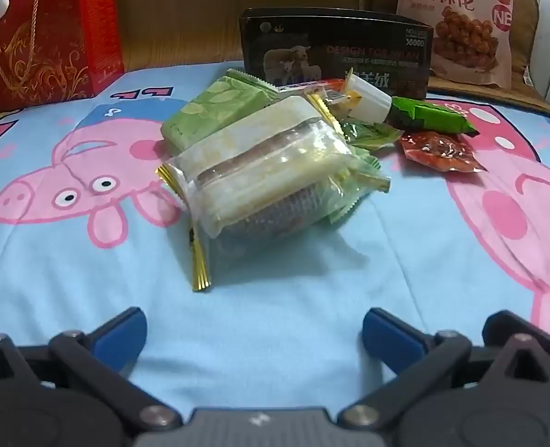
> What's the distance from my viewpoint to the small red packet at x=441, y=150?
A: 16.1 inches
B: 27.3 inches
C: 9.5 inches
C
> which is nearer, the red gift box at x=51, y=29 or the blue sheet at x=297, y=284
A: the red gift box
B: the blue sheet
B
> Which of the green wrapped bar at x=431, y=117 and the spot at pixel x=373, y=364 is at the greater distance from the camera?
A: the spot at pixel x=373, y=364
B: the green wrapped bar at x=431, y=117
B
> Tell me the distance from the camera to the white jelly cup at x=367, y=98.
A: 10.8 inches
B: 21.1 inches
A
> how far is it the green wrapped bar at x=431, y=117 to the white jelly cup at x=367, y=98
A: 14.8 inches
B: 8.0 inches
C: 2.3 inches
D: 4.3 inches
C
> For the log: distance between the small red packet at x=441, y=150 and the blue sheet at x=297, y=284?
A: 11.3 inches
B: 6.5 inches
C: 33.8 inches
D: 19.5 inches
B
